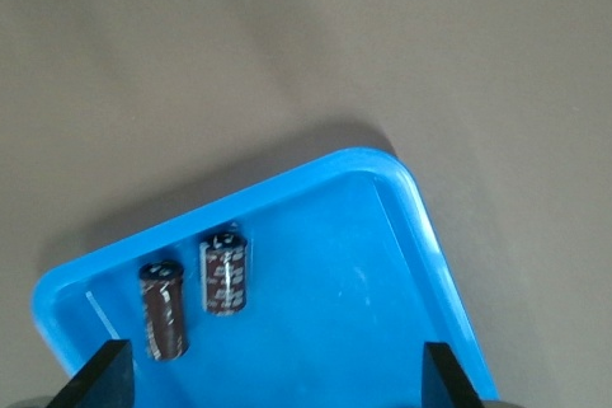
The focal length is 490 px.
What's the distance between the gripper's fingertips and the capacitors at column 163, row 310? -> about 176 mm
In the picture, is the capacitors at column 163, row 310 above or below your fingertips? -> above
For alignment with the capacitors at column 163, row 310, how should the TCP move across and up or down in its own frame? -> left: 84 mm; down: 34 mm
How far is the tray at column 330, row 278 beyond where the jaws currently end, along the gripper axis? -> about 172 mm
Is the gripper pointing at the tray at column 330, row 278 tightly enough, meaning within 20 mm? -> no
